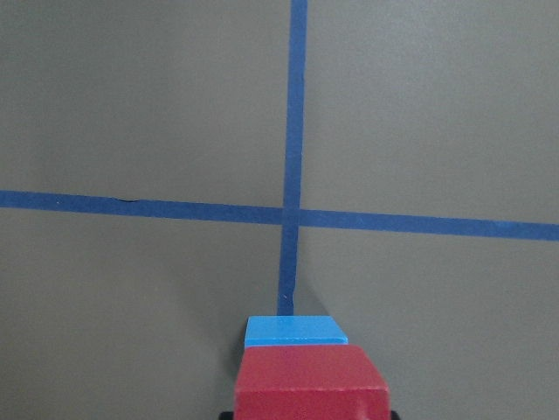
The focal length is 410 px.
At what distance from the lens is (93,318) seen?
0.238 meters

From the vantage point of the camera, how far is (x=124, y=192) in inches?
9.47

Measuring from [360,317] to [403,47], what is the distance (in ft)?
0.539

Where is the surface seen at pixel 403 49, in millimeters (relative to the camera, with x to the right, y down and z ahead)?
(75, -98, 246)

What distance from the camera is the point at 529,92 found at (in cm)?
24.6

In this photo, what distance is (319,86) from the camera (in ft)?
0.802

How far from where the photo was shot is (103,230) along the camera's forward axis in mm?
240

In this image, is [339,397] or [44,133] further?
[44,133]

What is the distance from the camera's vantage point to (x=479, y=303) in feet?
0.793

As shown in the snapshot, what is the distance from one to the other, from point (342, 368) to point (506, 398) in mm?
150

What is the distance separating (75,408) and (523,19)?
356 mm

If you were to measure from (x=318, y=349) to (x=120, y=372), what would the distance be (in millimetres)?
133

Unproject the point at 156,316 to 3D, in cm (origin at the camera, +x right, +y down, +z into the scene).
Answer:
(-7.2, 6.1, 23.9)

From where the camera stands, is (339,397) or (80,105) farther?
(80,105)

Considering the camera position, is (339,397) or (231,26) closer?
(339,397)

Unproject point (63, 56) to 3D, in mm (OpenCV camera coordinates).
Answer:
(-130, -93, 242)

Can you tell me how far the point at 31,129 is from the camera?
0.241m

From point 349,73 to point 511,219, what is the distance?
0.131 metres

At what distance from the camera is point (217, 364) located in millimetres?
238

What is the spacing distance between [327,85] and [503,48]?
0.362ft

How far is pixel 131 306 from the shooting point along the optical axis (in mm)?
239
